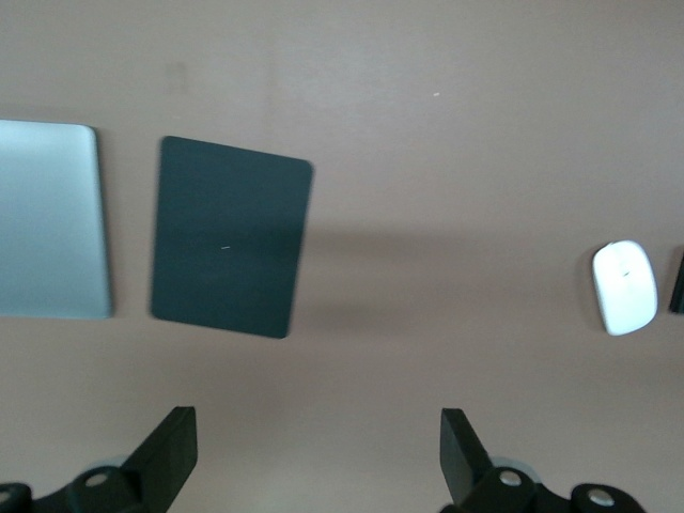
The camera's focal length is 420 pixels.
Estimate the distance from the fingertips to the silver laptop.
416 millimeters.

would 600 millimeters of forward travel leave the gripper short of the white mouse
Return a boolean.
False

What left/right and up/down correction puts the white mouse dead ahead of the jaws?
321 millimeters to the right / 23 millimeters up.

